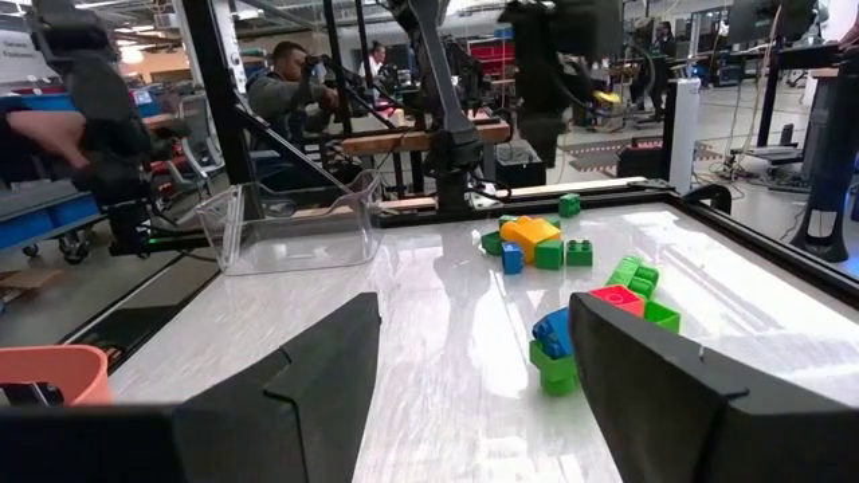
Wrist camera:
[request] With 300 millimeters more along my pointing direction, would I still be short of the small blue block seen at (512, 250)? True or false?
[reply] true
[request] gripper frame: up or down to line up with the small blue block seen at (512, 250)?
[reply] Shift down.
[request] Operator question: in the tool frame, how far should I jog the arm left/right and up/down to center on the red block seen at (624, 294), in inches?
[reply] Move 5.9 inches right and 4.4 inches down.
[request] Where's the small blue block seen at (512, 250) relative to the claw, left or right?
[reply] The answer is right.
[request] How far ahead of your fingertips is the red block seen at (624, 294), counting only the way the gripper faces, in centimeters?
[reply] Roughly 22.3 centimeters.
